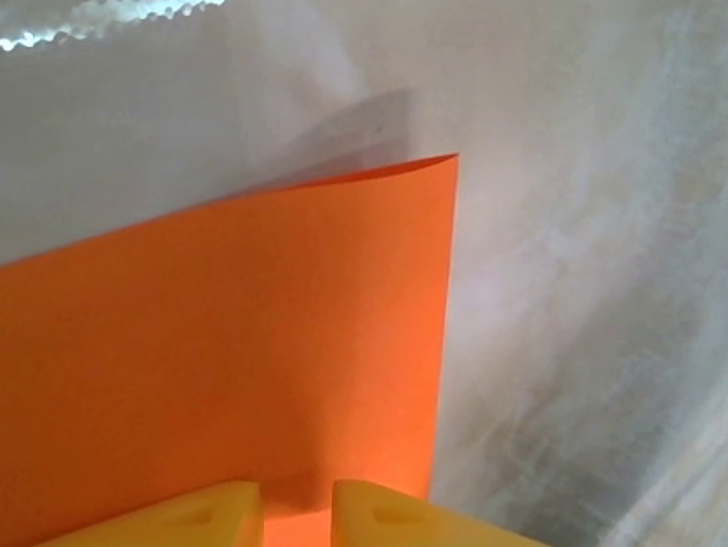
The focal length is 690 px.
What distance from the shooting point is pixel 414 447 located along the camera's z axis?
11.1 cm

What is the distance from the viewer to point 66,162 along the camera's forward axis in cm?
5.9

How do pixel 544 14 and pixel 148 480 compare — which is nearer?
pixel 148 480

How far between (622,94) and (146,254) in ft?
0.30

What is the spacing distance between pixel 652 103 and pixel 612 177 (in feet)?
0.05

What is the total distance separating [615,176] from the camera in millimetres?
132

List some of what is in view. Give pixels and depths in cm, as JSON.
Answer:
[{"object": "paper", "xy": [89, 393], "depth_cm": 6.7}]

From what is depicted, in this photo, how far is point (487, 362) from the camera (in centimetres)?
12.2

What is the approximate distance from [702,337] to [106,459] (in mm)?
172

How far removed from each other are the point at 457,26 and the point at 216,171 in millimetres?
39

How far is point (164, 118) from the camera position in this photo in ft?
0.21

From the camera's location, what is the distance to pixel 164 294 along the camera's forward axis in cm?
7.0

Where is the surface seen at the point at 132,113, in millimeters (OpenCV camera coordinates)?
(-22, -15, 62)

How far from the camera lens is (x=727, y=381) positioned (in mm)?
225

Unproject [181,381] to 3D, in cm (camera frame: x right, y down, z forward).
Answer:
(-2.0, 1.2, 7.5)

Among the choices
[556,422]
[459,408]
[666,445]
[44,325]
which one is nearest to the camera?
[44,325]

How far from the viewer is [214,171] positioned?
2.78 inches
